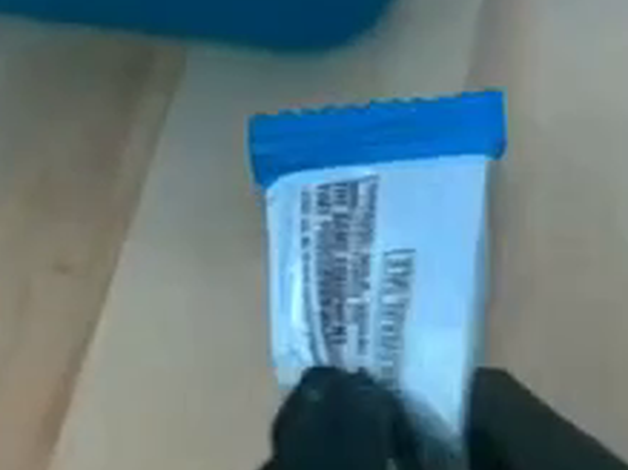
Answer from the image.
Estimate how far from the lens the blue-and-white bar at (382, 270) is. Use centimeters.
10 cm
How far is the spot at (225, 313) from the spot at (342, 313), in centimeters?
2 cm
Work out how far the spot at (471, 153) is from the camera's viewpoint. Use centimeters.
10 cm
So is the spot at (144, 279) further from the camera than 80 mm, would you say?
yes
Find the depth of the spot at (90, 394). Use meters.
0.12 m
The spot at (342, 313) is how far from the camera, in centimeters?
10 cm
